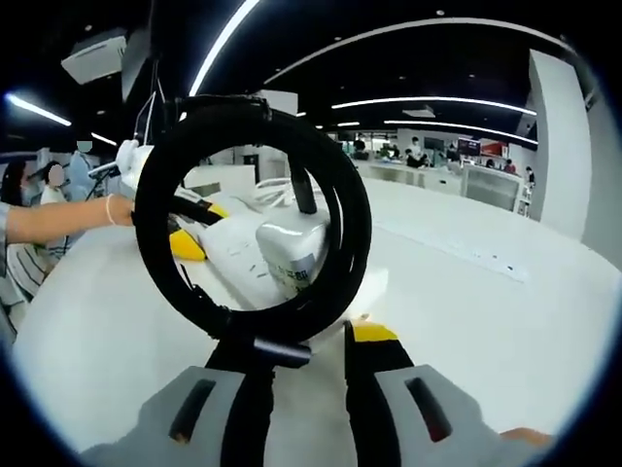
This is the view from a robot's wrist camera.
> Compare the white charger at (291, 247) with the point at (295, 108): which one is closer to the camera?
The white charger at (291, 247)
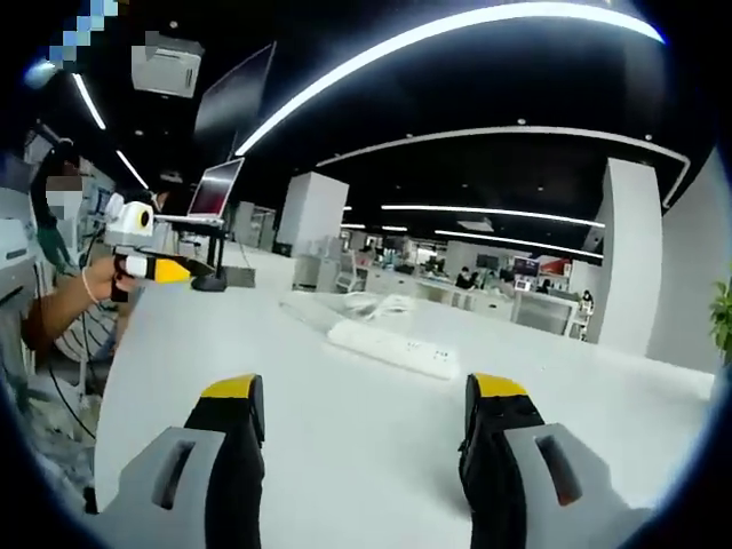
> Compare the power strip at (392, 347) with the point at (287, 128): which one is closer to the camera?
The power strip at (392, 347)
